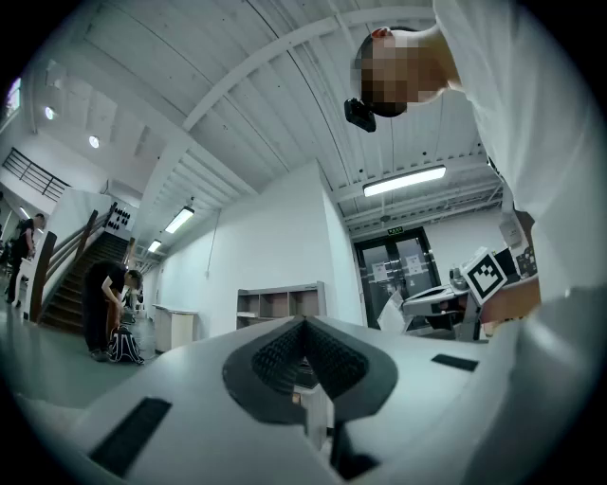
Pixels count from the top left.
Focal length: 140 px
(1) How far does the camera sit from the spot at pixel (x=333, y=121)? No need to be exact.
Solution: I'd estimate 1.3 metres.
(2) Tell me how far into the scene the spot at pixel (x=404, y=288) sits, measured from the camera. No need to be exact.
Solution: I'd say 2.9 metres.
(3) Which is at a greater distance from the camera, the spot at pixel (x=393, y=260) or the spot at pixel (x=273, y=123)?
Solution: Looks like the spot at pixel (x=393, y=260).
